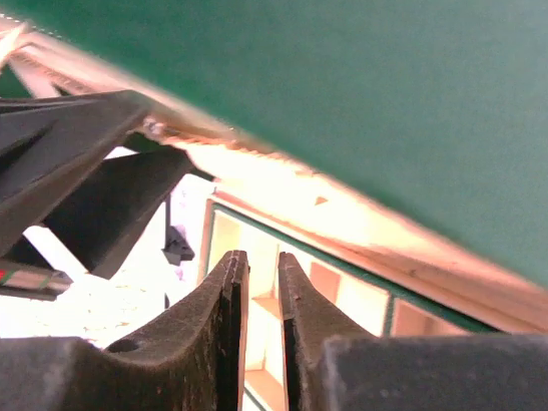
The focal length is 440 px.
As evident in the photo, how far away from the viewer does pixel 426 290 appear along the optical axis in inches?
5.88

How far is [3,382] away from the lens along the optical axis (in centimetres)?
3.2

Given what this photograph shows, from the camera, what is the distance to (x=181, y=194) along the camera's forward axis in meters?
0.48

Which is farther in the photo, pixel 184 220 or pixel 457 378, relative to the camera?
pixel 184 220

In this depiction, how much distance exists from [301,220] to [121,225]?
0.294 feet

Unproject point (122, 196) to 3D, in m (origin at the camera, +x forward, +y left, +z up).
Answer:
(0.221, 0.077, 0.004)

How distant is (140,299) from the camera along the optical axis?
0.49m

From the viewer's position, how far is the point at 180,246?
18.80 inches

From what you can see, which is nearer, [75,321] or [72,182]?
[72,182]

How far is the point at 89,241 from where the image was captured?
0.22 meters

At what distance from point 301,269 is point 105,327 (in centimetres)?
45.6

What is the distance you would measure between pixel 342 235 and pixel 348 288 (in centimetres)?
2.3

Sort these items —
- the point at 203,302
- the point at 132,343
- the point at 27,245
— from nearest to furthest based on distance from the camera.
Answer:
the point at 132,343 < the point at 203,302 < the point at 27,245

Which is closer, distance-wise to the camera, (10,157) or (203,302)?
(203,302)

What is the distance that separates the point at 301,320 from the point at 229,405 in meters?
0.03

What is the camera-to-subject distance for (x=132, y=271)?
0.48m

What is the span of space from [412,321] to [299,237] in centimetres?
7.0

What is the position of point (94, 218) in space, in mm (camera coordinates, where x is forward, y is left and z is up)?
(221, 91, -6)

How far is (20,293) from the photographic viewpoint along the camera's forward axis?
0.18m

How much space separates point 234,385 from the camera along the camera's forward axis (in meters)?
0.11

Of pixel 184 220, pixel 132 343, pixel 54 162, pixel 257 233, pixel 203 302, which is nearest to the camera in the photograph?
pixel 132 343

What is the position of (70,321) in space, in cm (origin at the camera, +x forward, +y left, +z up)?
(51.0, 23.9, -13.6)
